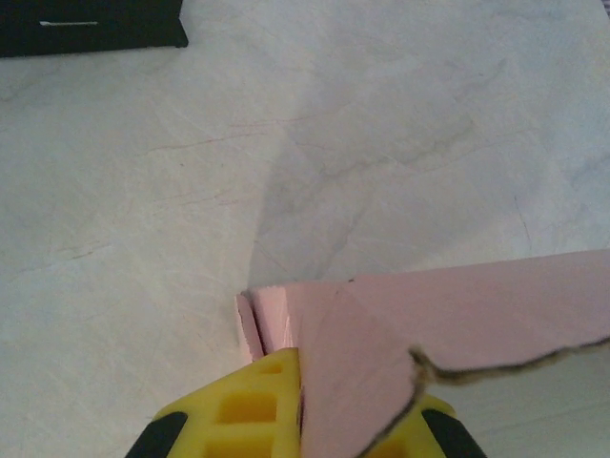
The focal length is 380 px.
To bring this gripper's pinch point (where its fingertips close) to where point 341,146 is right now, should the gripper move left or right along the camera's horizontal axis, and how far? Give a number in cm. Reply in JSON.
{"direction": "right", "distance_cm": 2.6}

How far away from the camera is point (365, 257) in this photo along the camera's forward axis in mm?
224

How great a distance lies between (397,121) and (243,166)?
124 mm

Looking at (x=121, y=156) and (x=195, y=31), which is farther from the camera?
(x=195, y=31)

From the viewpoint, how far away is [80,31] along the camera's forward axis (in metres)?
0.173

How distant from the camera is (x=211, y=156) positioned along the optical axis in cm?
20.2

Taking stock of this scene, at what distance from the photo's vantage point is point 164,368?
0.544 feet

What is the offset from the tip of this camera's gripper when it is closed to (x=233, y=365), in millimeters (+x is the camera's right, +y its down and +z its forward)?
(-32, 29, 85)

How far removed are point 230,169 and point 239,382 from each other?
14.7 centimetres

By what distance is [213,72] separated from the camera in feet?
0.709

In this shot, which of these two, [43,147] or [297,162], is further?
[297,162]

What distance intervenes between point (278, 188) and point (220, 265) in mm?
56

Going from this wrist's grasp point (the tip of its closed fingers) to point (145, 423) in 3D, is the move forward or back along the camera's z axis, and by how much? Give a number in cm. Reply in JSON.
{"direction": "forward", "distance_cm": 6.5}

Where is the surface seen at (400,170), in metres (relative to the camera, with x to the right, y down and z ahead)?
(0.069, -0.041, 0.254)

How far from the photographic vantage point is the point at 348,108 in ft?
0.819

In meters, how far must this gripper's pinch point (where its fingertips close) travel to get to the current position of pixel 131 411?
0.105

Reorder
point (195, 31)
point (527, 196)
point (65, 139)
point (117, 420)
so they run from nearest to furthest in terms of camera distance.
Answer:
1. point (117, 420)
2. point (65, 139)
3. point (195, 31)
4. point (527, 196)

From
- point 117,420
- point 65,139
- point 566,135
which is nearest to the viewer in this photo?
point 117,420

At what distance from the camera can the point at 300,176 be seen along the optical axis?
8.69 inches

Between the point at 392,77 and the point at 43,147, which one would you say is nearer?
the point at 43,147

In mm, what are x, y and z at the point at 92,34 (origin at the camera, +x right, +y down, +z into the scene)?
(-99, -94, 178)

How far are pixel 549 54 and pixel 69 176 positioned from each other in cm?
44.5

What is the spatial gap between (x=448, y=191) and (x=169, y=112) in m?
0.192

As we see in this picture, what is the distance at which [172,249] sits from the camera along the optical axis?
181mm

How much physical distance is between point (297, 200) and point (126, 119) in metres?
0.099

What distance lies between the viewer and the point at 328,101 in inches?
9.62

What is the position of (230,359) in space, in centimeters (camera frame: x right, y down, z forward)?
(-3.3, 6.1, 17.8)
